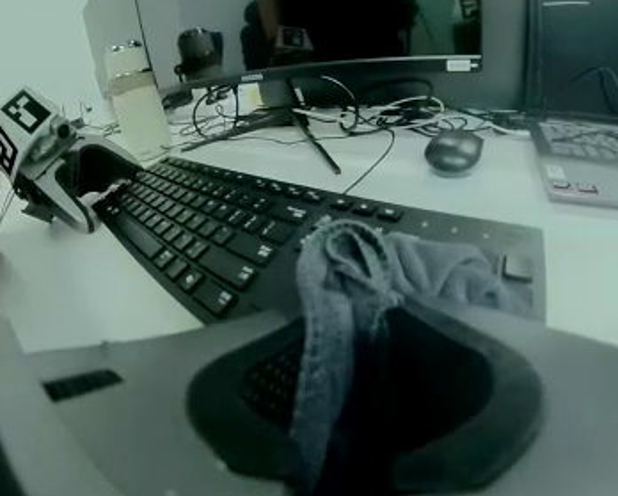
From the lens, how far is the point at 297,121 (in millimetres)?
389

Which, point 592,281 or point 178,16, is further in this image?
point 178,16

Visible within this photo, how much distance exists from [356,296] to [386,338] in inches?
0.85

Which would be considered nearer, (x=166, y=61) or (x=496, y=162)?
(x=496, y=162)

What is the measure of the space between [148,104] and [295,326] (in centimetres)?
48.7

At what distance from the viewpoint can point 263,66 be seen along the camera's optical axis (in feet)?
1.010

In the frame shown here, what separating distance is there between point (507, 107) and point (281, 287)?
41.6 centimetres

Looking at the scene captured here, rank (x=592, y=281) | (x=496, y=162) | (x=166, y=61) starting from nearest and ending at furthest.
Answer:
(x=592, y=281) → (x=496, y=162) → (x=166, y=61)

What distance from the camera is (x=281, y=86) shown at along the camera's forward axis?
500 mm

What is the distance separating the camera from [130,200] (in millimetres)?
286

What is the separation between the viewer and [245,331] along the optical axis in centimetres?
8.7

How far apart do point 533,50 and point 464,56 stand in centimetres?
18.4

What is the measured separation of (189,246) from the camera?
19.9 cm

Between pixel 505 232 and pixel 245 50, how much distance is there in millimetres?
381

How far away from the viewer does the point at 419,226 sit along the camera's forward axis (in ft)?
0.495

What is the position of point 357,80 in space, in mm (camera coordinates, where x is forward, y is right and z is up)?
(404, 79, 294)

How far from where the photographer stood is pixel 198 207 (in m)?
0.232

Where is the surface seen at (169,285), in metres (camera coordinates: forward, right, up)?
(0.181, -0.092, -0.028)

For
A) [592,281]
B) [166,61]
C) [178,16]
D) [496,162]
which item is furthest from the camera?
[166,61]

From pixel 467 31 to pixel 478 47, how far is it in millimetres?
18

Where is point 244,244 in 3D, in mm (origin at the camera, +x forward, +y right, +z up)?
(181, -43, 2)

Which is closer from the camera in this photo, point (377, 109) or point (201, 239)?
point (201, 239)

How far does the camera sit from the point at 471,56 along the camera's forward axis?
0.167 m
